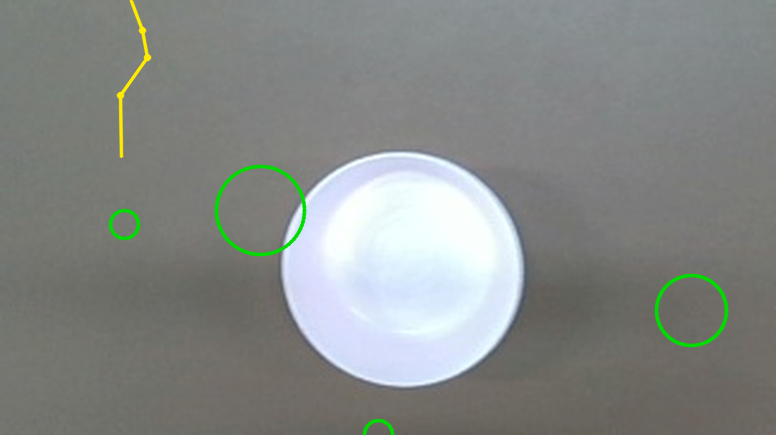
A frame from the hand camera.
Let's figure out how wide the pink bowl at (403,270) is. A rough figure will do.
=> 124 mm
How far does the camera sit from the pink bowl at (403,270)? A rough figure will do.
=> 507 mm
